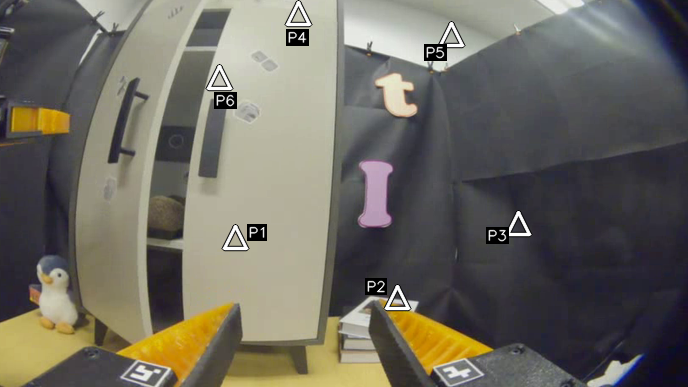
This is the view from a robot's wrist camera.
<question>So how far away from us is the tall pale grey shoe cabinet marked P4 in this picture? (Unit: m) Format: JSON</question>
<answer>{"answer_m": 0.519}</answer>
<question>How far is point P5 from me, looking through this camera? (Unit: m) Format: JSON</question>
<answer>{"answer_m": 1.609}</answer>
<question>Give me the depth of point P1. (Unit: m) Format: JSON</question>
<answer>{"answer_m": 0.420}</answer>
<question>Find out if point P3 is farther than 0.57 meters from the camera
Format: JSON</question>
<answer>{"answer": true}</answer>
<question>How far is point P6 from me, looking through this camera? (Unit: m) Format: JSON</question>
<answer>{"answer_m": 0.430}</answer>
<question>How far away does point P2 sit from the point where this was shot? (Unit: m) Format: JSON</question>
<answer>{"answer_m": 1.134}</answer>
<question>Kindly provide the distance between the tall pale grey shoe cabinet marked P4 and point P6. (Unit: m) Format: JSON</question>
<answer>{"answer_m": 0.297}</answer>
